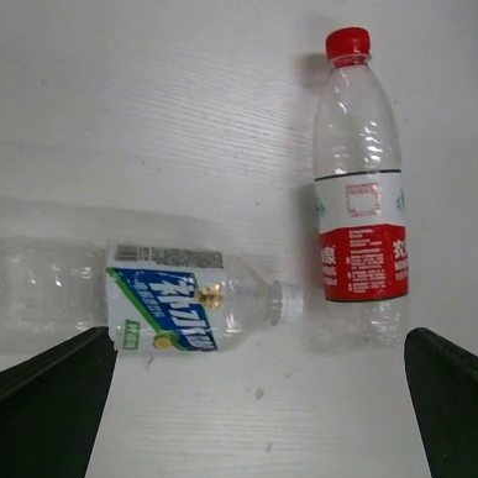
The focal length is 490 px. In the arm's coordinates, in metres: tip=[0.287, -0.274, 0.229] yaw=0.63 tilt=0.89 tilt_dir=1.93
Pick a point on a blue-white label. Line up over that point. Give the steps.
Blue-white label: pixel (150, 299)
Where the gripper would land: (188, 299)
Offset right in the image ≈ -0.023 m
Offset up in the image ≈ 0.001 m
Image right, in the arm's axes = (cos(yaw), sin(yaw)) = (cos(0.63), sin(0.63)) = (0.808, 0.589)
Image up, in the arm's axes = (-sin(yaw), cos(yaw)) = (-0.589, 0.808)
Move = offset right * image right + offset up * image up = -0.023 * (0.808, 0.589) + 0.001 * (-0.589, 0.808) = (-0.019, -0.013) m
Target = tip + move = (0.287, -0.274) + (-0.019, -0.013) = (0.268, -0.287) m
Length of the move = sqrt((-0.019)^2 + (-0.013)^2) = 0.023 m
Already lined up (within 0.02 m)? 0.023 >= 0.02, so no
